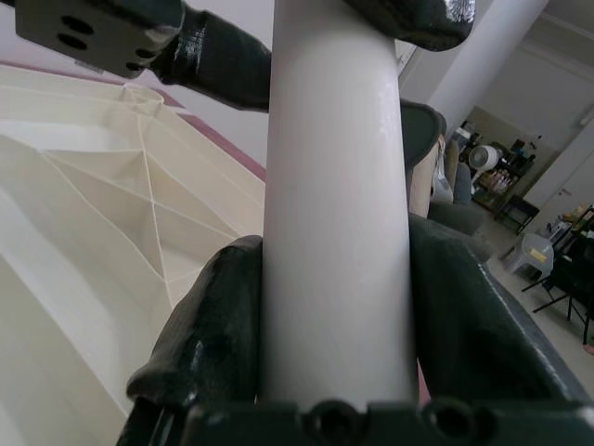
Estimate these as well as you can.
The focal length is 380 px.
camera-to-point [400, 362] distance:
7.0 centimeters.
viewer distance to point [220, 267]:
7.6 centimeters.
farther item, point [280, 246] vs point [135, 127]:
Point [135, 127].
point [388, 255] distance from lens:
7.5 centimeters.
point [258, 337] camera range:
7.3 centimeters.
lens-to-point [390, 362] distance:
6.9 centimeters.
